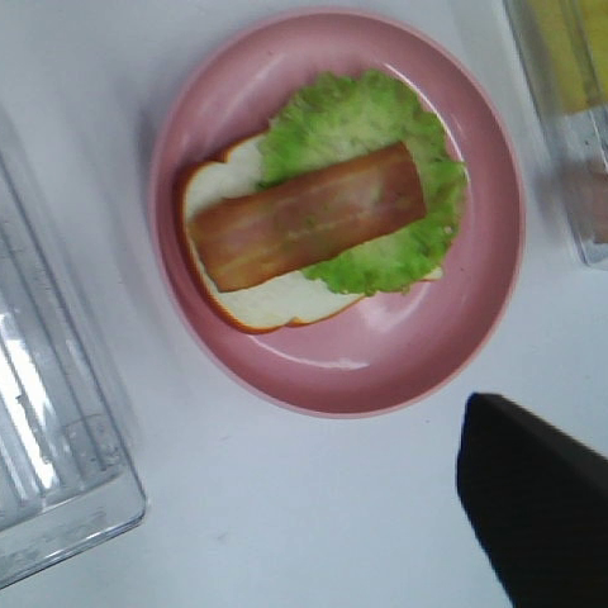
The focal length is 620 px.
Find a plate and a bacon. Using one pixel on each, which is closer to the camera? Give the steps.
Plate: at (370, 360), depth: about 35.9 cm
Bacon: at (288, 227), depth: about 31.4 cm
Compare the depths: 31.4 < 35.9
Closer to the camera: bacon
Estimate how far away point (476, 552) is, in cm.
38.5
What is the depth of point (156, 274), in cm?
33.5
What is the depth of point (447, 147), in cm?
35.6
